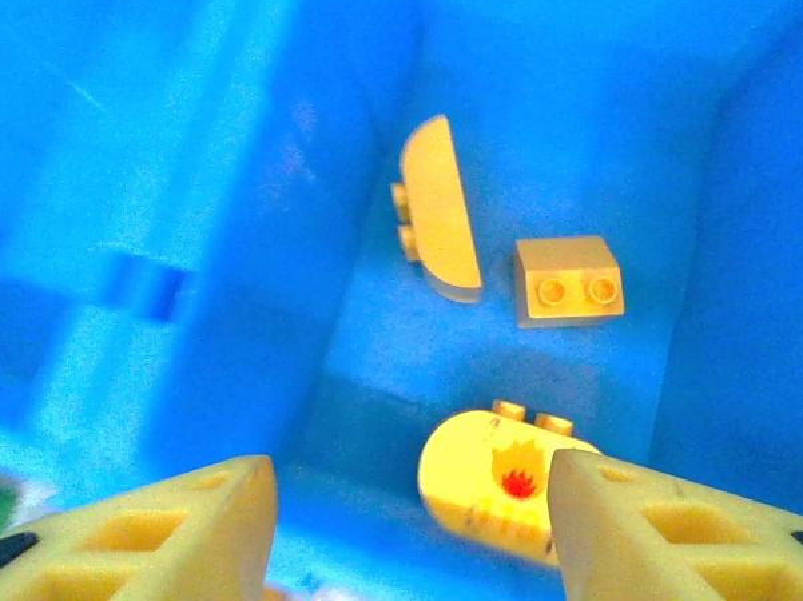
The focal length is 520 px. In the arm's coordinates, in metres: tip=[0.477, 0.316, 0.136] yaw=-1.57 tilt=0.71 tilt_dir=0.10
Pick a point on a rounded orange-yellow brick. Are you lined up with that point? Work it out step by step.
Rounded orange-yellow brick: pixel (507, 481)
Spot straight below the gripper: (433, 453)
Error right in the picture ≈ 0.022 m
Error up in the picture ≈ -0.009 m
Picture right, in the arm's axes = (cos(yaw), sin(yaw)) = (cos(-1.57), sin(-1.57)) = (0.001, -1.000)
Picture up, in the arm's axes = (-sin(yaw), cos(yaw)) = (1.000, 0.001)
Move = error right × picture right + error up × picture up = 0.022 × (0.001, -1.000) + (-0.009) × (1.000, 0.001) = (-0.009, -0.022) m
Target = tip + move = (0.477, 0.316) + (-0.009, -0.022) = (0.468, 0.294) m
Length of the move = √((-0.009)² + (-0.022)²) = 0.024 m
Lined up (within 0.02 m)? 0.024 ≥ 0.02, so no
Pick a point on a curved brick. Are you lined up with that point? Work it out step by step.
Curved brick: pixel (441, 227)
Spot straight below the gripper: (433, 453)
Error right in the picture ≈ 0.004 m
Error up in the picture ≈ 0.075 m
Picture right, in the arm's axes = (cos(yaw), sin(yaw)) = (cos(-1.57), sin(-1.57)) = (0.001, -1.000)
Picture up, in the arm's axes = (-sin(yaw), cos(yaw)) = (1.000, 0.001)
Move = error right × picture right + error up × picture up = 0.004 × (0.001, -1.000) + 0.075 × (1.000, 0.001) = (0.075, -0.004) m
Target = tip + move = (0.477, 0.316) + (0.075, -0.004) = (0.552, 0.312) m
Length of the move = √(0.075² + (-0.004)²) = 0.075 m
Lined up (within 0.02 m)? 0.075 ≥ 0.02, so no
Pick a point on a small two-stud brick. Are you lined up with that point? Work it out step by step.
Small two-stud brick: pixel (568, 281)
Spot straight below the gripper: (433, 453)
Error right in the picture ≈ 0.046 m
Error up in the picture ≈ 0.054 m
Picture right, in the arm's axes = (cos(yaw), sin(yaw)) = (cos(-1.57), sin(-1.57)) = (0.001, -1.000)
Picture up, in the arm's axes = (-sin(yaw), cos(yaw)) = (1.000, 0.001)
Move = error right × picture right + error up × picture up = 0.046 × (0.001, -1.000) + 0.054 × (1.000, 0.001) = (0.054, -0.046) m
Target = tip + move = (0.477, 0.316) + (0.054, -0.046) = (0.531, 0.270) m
Length of the move = √(0.054² + (-0.046)²) = 0.071 m
Lined up (within 0.02 m)? 0.071 ≥ 0.02, so no
